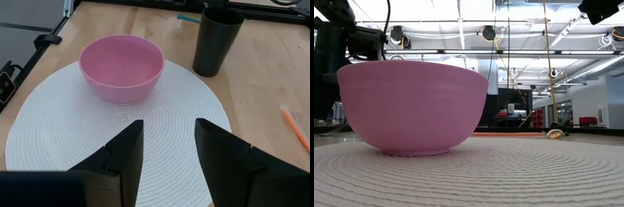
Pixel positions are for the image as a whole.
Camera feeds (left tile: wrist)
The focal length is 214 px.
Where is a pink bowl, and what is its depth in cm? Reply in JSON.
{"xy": [122, 66], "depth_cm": 44.0}
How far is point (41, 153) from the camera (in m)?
0.316
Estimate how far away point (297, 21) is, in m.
0.658
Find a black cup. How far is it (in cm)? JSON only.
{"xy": [217, 39], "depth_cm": 40.1}
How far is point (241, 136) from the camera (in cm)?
36.3
